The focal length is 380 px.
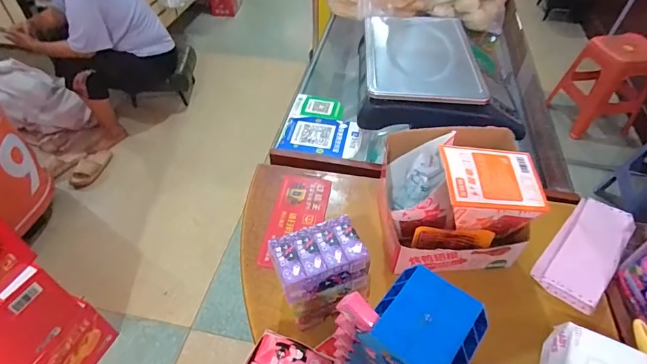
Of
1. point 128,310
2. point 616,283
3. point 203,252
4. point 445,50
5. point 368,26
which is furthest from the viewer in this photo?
point 203,252

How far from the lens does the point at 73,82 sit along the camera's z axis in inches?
72.48

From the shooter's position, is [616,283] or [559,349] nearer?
[559,349]

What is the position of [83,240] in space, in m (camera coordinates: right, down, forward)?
(-1.054, 0.256, 1.686)

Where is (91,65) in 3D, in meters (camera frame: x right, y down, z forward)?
(-1.117, -0.564, 1.849)

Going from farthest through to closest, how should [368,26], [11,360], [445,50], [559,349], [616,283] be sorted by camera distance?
[11,360] → [368,26] → [445,50] → [616,283] → [559,349]

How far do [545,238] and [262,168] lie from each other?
531 mm

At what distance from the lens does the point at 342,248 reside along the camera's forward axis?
47.4 cm

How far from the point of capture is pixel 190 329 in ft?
4.757

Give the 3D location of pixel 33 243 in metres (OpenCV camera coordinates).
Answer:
(-1.234, 0.260, 1.635)

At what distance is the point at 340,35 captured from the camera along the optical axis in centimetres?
150.7

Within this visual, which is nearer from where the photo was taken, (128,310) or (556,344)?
(556,344)

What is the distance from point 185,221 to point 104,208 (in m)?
0.388

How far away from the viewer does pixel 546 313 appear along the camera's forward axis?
551 mm

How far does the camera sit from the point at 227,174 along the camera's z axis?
187.5cm

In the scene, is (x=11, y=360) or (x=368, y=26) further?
(x=11, y=360)

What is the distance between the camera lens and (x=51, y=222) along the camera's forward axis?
1.712 m

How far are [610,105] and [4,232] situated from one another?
291.2cm

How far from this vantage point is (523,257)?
0.634 metres

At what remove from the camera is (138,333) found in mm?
1398

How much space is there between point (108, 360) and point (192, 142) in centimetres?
105.2

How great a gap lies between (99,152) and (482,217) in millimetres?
2015

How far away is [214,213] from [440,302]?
5.141 feet
